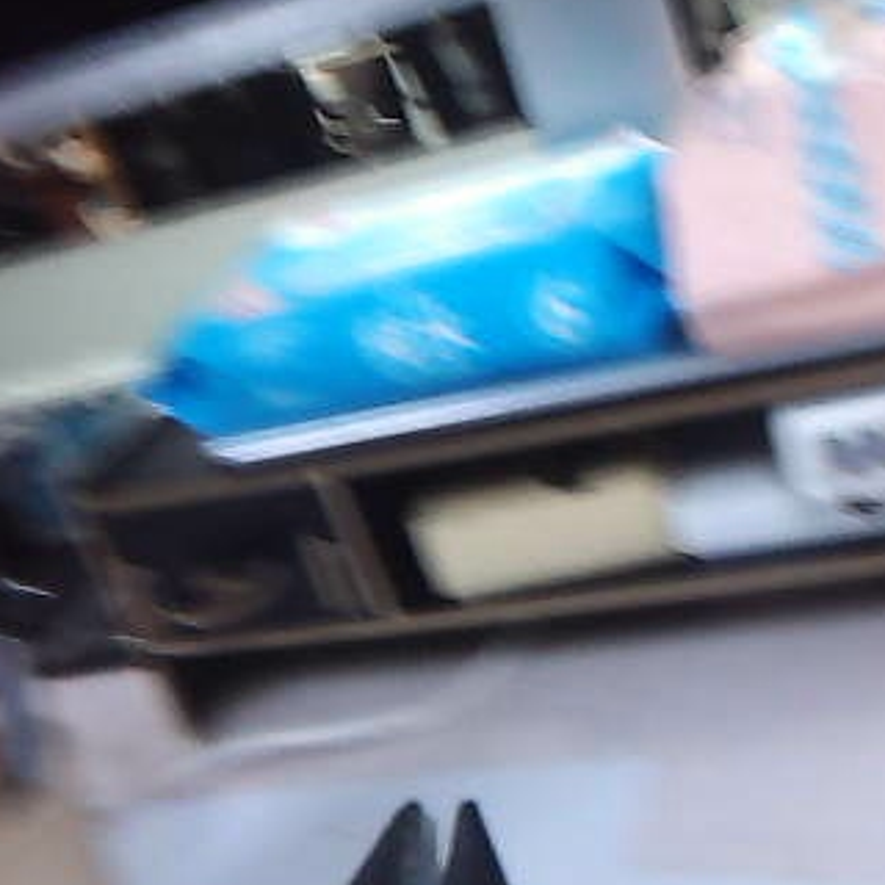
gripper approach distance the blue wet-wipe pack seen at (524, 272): 0.302 m
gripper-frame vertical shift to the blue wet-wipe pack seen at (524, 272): down by 0.119 m
